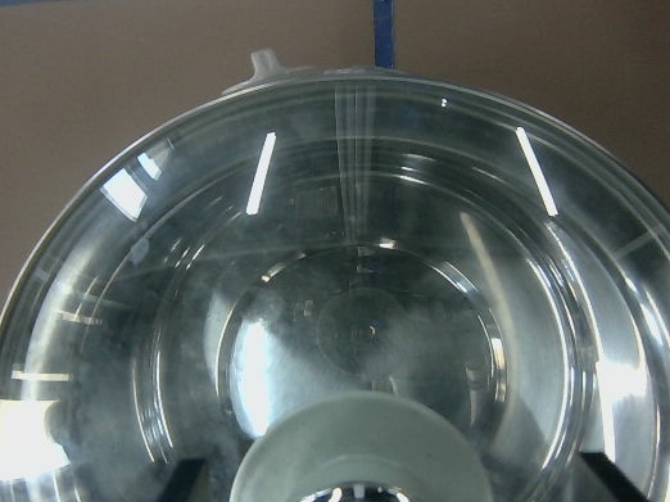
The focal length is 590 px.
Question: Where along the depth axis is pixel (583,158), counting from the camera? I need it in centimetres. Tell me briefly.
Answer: The depth of pixel (583,158) is 17.7 centimetres.

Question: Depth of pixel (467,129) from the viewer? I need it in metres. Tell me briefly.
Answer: Pixel (467,129) lies at roughly 0.185 metres from the camera.

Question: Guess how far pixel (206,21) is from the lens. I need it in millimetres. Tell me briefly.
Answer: Seen from the camera, pixel (206,21) lies at a depth of 307 millimetres.

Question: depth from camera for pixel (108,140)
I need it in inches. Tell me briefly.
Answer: Pixel (108,140) lies at roughly 12.4 inches from the camera.

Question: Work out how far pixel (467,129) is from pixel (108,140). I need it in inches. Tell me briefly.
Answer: distance from pixel (467,129) to pixel (108,140) is roughly 8.2 inches

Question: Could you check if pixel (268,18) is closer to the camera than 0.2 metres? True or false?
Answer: false

